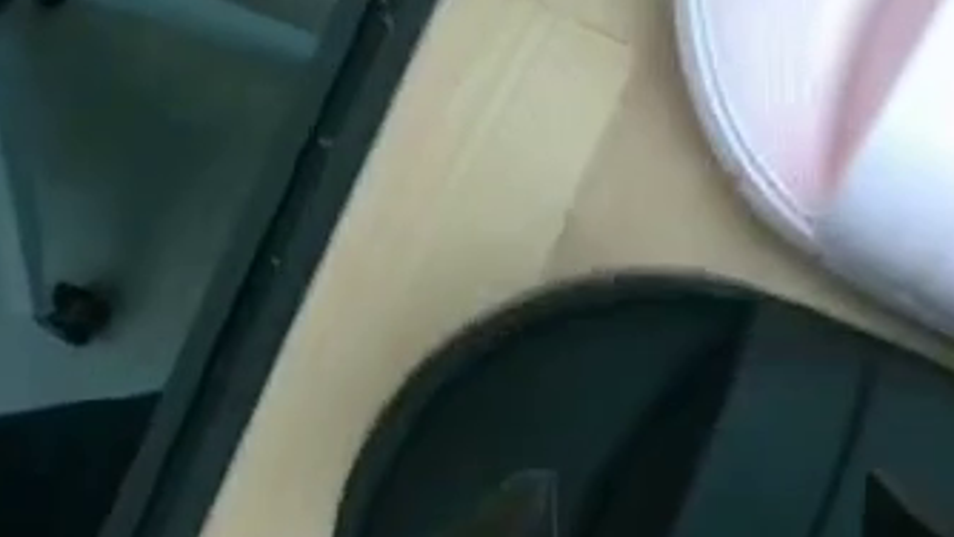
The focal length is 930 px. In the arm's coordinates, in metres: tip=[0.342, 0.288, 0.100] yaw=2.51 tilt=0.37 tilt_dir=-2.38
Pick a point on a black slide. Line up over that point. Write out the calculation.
Black slide: pixel (712, 409)
Spot straight below the gripper: (652, 449)
Offset right in the image ≈ 0.010 m
Offset up in the image ≈ 0.008 m
Image right, in the arm's axes = (cos(yaw), sin(yaw)) = (cos(2.51), sin(2.51)) = (-0.807, 0.590)
Image up, in the arm's axes = (-sin(yaw), cos(yaw)) = (-0.590, -0.807)
Move = offset right × image right + offset up × image up = 0.010 × (-0.807, 0.590) + 0.008 × (-0.590, -0.807) = (-0.013, -0.001) m
Goal = tip + move = (0.342, 0.288) + (-0.013, -0.001) = (0.329, 0.287) m
Length of the move = √((-0.013)² + (-0.001)²) = 0.013 m
Already lined up (within 0.02 m)? 0.013 < 0.02, so yes
